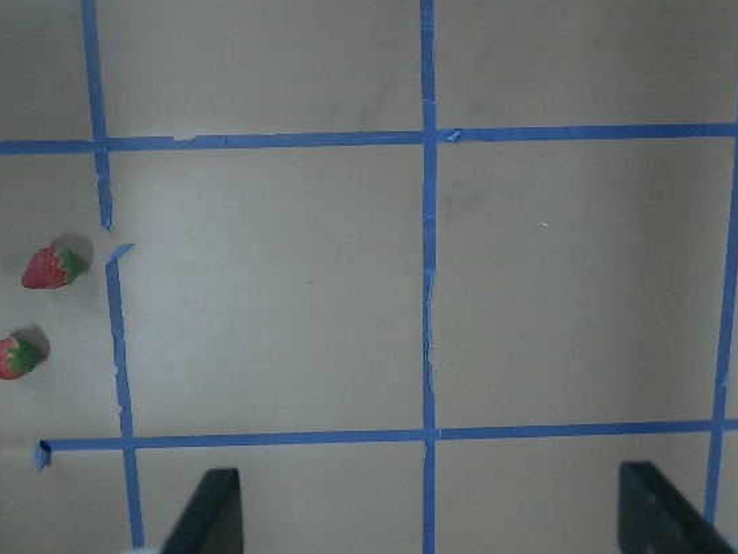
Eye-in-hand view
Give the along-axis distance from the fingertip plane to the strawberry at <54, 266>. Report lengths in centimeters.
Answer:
28.9
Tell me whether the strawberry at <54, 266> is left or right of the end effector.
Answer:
left
